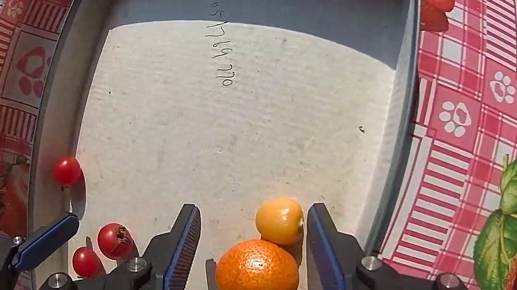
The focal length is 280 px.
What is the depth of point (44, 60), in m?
0.185
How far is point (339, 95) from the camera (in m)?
0.128
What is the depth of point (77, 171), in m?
0.165
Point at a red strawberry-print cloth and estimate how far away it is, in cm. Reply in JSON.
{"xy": [485, 114], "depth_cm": 10.9}
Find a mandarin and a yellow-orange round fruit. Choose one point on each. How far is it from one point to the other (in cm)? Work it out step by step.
Mandarin: at (257, 274), depth ≈ 10.3 cm
Yellow-orange round fruit: at (280, 220), depth ≈ 12.1 cm
Gap across the image ≈ 2.1 cm
Depth gap = 12.1 − 10.3 = 1.8 cm
Total distance = √(gap across the image² + depth gap²) = √(2.1² + 1.8²) = 2.8 cm
